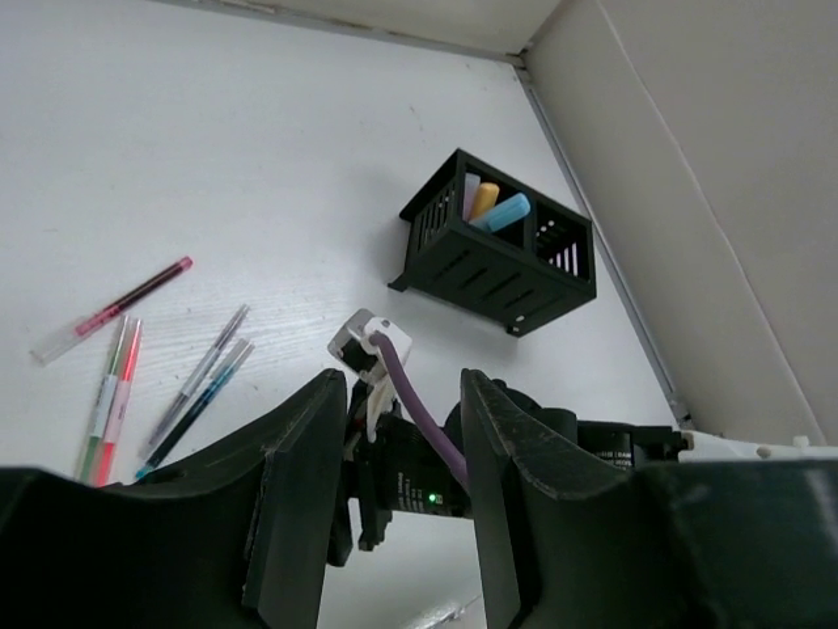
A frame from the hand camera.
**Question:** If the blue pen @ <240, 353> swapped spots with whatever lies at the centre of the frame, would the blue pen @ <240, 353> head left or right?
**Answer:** right

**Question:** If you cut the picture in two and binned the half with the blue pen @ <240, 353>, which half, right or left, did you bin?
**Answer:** left

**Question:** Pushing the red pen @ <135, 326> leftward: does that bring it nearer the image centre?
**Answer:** no

